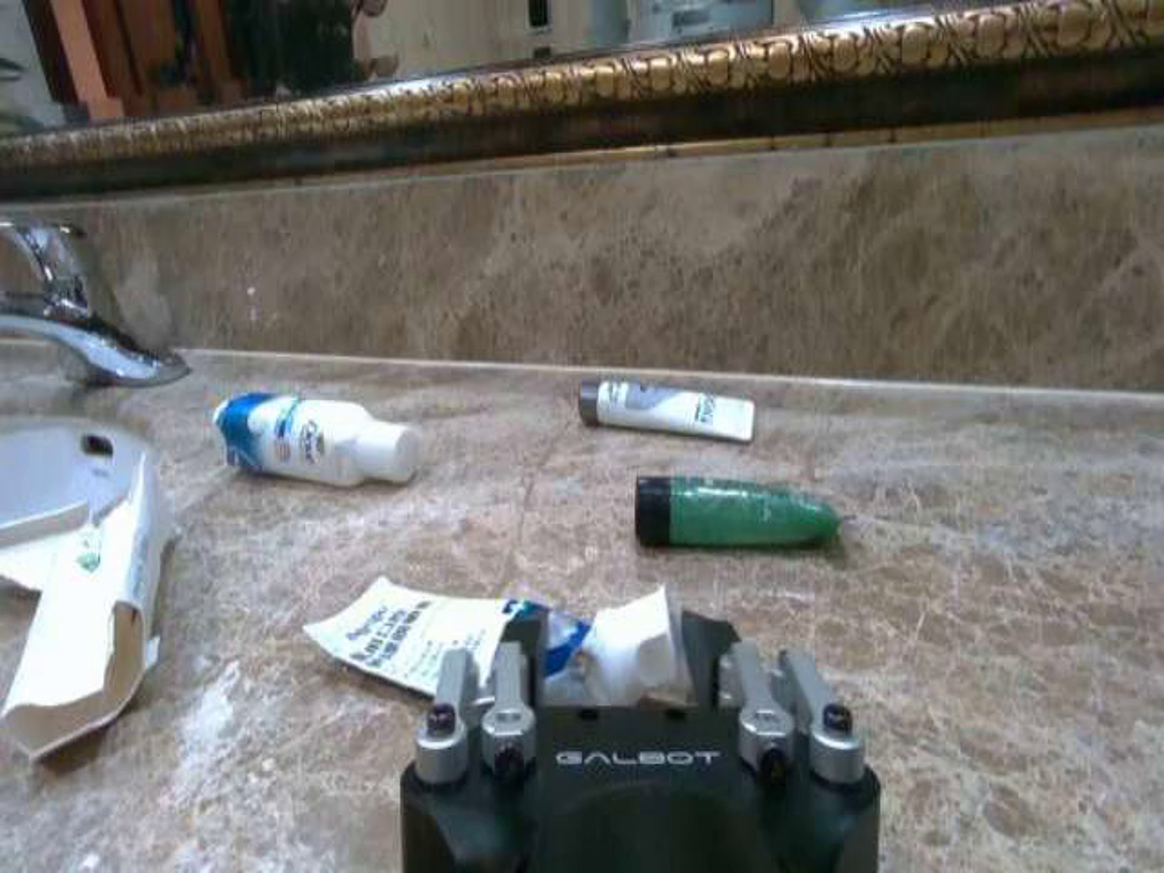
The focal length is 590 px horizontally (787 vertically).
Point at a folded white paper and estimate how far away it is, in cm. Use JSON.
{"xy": [82, 582], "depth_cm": 27.2}
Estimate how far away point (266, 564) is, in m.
0.314
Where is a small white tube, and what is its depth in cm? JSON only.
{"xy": [666, 410], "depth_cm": 38.2}
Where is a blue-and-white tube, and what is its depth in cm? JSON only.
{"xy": [308, 442], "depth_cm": 36.6}
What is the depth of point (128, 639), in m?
0.236
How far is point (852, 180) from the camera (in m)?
0.385
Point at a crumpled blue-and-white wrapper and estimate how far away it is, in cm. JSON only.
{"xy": [422, 633], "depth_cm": 25.6}
